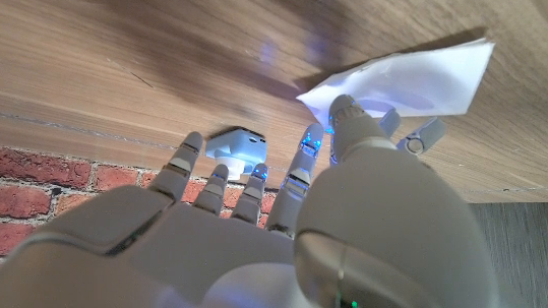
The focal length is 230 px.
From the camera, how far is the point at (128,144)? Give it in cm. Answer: Around 36.1 centimeters.
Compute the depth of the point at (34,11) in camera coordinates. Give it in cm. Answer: 11.8 centimeters, roughly.
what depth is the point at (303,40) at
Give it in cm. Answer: Depth: 12.8 centimeters.
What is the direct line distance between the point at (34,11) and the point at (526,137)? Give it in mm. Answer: Straight line: 390 millimeters.
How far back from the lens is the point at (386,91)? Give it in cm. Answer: 16.4 centimeters, roughly.
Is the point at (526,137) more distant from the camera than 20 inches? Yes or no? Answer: No
